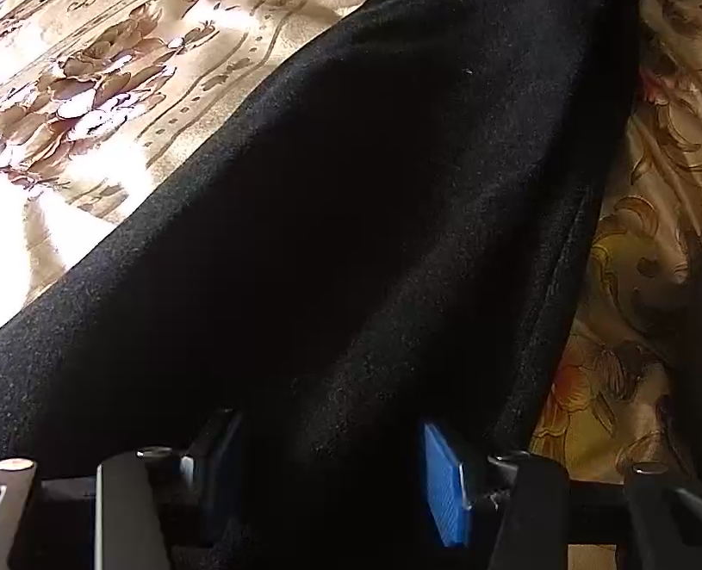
<question>In terms of distance from the camera, does the point at (306,66) exceed the point at (444,470)? Return a boolean.</question>
<answer>true</answer>
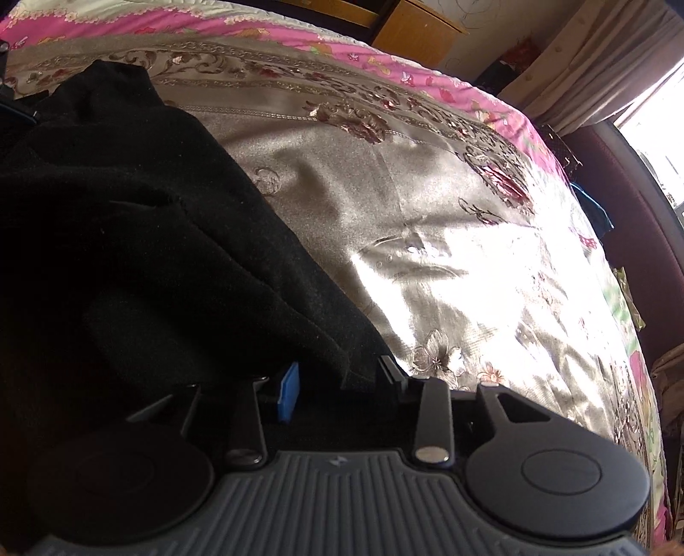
<question>In terms of distance from the camera, does the point at (524,146) exceed the point at (221,35)? Return a boolean.</question>
<answer>true</answer>
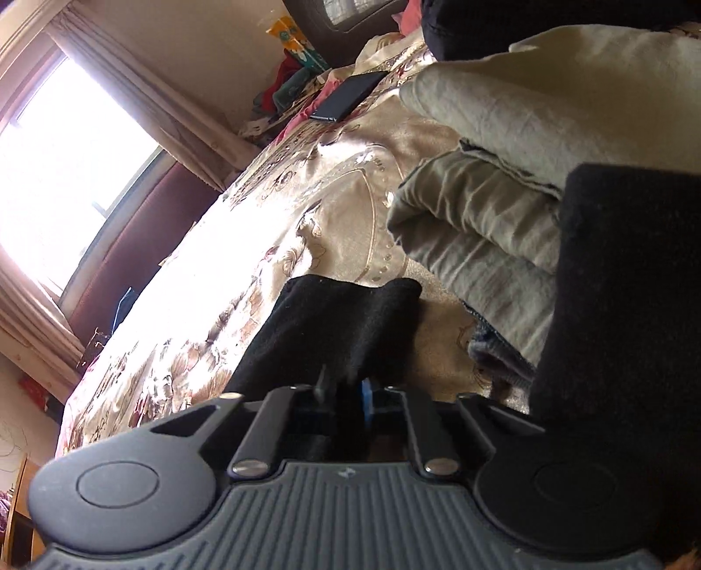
<question>In terms of distance from the camera, does the point at (104,426) exceed the point at (534,198)? Return a boolean.</question>
<answer>true</answer>
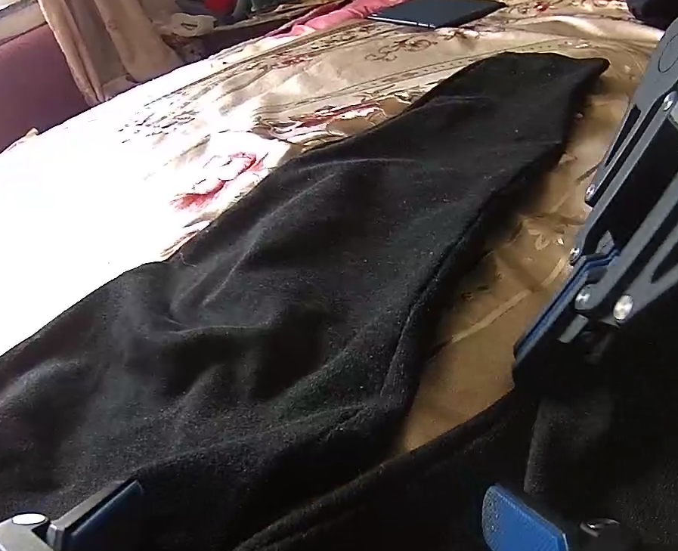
<question>In terms of distance from the camera, does the point at (632,317) exceed the point at (295,383)? Return a boolean.</question>
<answer>false</answer>
